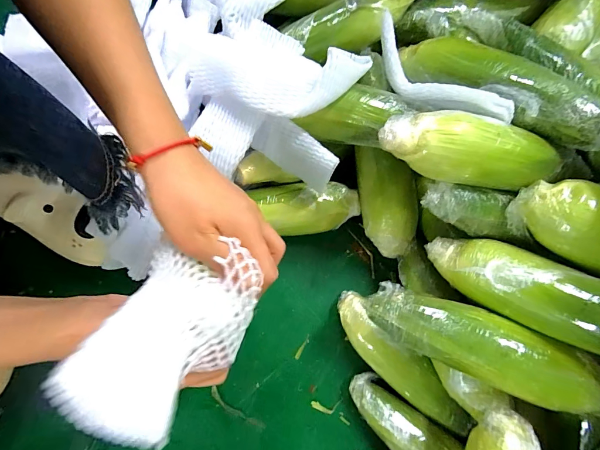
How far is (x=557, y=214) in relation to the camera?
29.2 cm

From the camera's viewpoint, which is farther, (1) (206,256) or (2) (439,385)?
(2) (439,385)

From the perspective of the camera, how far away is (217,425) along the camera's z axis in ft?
1.417

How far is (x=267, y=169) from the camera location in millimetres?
428

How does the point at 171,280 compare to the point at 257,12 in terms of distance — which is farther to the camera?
the point at 257,12

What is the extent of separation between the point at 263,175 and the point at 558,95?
0.302 meters

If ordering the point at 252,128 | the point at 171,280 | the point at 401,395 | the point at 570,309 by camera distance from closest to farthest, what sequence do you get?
the point at 171,280, the point at 570,309, the point at 252,128, the point at 401,395

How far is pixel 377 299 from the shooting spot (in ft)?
1.121

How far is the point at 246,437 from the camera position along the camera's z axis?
429mm

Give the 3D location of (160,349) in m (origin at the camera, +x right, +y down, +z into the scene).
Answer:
(-0.082, 0.073, 0.207)

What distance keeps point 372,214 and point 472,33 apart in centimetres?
23.2

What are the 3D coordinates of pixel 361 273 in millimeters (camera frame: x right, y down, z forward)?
(81, 65, 466)

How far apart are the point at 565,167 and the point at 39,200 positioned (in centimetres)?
53.4

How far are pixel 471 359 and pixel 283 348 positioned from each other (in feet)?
0.746

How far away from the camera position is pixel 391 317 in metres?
0.332

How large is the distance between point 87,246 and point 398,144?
0.353 metres

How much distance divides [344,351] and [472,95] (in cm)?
32.2

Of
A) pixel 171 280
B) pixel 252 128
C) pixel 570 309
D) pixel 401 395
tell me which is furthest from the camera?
pixel 401 395

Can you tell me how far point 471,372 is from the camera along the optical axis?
31.9 cm

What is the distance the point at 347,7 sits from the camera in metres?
0.395

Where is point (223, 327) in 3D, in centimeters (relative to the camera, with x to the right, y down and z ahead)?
(-5.0, 6.7, 22.8)

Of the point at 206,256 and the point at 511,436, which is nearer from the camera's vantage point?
the point at 206,256

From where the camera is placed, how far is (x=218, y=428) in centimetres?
43.1
